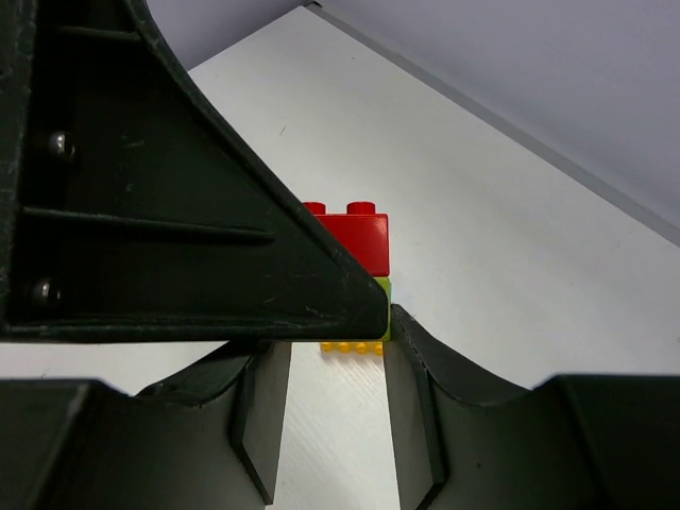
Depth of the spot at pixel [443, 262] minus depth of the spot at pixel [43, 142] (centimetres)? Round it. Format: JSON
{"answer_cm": 35}
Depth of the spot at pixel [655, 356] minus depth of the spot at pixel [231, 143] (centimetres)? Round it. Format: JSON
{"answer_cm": 28}
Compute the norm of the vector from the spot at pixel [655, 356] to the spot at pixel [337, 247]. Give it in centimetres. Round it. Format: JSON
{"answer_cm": 40}
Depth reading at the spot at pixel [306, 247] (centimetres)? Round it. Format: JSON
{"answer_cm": 10}
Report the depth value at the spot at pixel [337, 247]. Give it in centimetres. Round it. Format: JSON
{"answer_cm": 10}
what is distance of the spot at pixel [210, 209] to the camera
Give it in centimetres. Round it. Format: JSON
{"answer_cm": 9}
